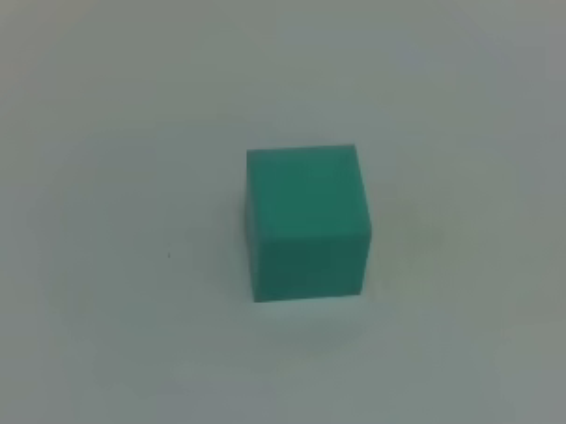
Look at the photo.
**Could you tell me the width of the small matte teal-green cube in centimetres?**
approximately 4.2cm

